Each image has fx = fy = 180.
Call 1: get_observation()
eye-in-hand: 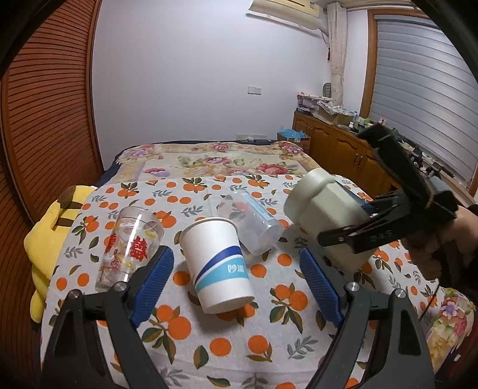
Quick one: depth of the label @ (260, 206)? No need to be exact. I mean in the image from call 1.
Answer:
About 243mm.
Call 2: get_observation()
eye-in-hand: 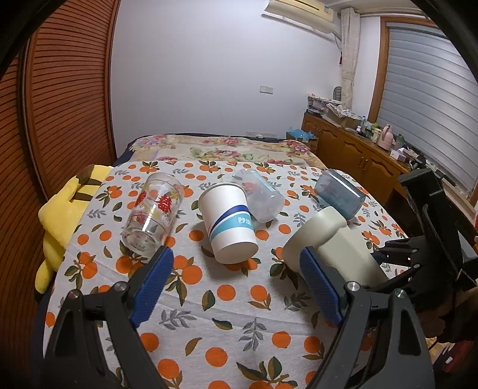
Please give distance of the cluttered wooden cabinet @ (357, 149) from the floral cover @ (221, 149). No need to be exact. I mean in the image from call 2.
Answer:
About 1242mm.
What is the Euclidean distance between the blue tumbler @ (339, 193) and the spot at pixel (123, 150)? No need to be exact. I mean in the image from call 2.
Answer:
About 2391mm.
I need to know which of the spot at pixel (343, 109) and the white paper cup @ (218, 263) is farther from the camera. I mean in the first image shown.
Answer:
The spot at pixel (343, 109).
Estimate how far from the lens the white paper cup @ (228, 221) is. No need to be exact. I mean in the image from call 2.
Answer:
About 202mm.
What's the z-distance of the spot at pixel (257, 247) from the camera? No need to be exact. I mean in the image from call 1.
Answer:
About 221mm.
